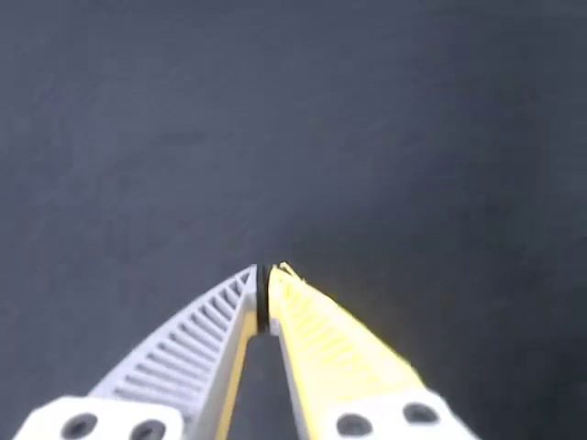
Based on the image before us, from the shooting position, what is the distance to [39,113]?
5.64 inches

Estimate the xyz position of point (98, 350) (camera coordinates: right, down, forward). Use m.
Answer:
(-0.061, 0.045, 0.137)

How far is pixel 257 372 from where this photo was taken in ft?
0.420

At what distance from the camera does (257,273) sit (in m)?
0.128

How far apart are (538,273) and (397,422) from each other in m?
0.084

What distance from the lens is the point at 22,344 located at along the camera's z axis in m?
0.139

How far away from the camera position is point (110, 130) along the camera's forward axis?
141 millimetres

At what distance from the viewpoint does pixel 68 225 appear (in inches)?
5.51

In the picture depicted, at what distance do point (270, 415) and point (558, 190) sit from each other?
11.2 centimetres

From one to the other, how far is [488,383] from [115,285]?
12.2 cm

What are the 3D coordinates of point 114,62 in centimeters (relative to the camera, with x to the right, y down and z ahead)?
(-5.7, -5.2, 14.2)

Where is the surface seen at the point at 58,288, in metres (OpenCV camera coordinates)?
(-0.075, 0.024, 0.139)

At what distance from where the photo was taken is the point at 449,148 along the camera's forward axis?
13.2 centimetres

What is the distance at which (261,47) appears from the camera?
0.139 meters

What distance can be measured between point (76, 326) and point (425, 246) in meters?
0.116

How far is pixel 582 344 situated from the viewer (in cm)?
12.7

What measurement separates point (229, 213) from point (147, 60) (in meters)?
0.059

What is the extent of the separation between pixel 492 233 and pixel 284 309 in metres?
0.071
